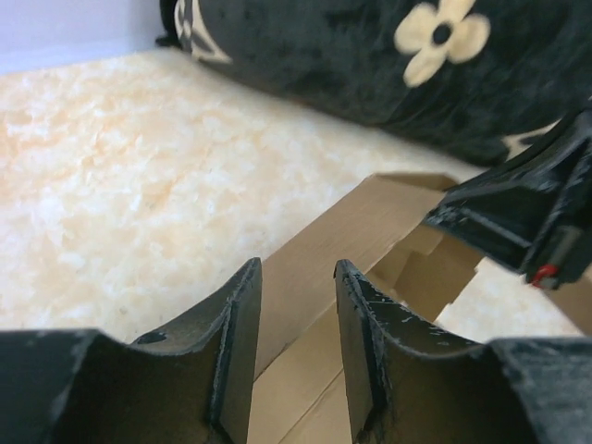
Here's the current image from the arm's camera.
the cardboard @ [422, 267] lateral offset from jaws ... 11 cm right
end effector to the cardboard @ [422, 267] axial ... 11 cm
